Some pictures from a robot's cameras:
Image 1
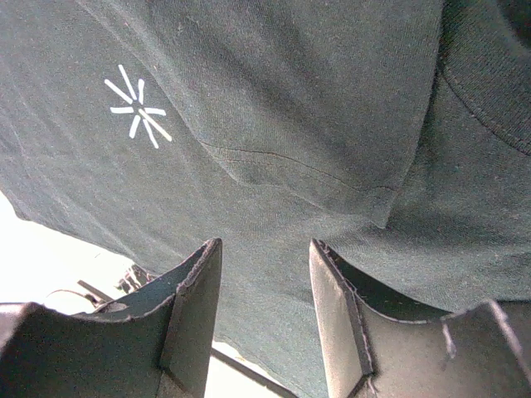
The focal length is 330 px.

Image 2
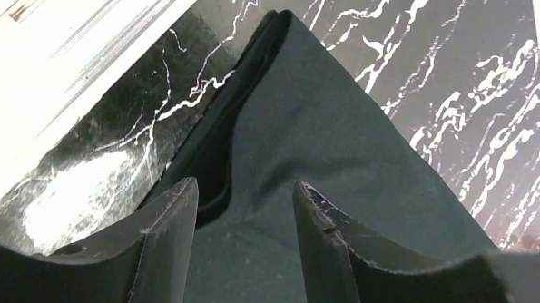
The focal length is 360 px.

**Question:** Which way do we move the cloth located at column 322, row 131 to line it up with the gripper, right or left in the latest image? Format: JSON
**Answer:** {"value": "left"}

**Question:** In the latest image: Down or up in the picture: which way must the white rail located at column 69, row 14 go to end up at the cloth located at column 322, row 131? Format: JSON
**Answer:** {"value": "down"}

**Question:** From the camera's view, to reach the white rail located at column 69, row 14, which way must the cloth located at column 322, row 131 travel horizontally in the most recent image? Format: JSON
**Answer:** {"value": "left"}

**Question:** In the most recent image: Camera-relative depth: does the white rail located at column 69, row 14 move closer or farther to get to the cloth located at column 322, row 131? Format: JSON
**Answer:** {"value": "farther"}

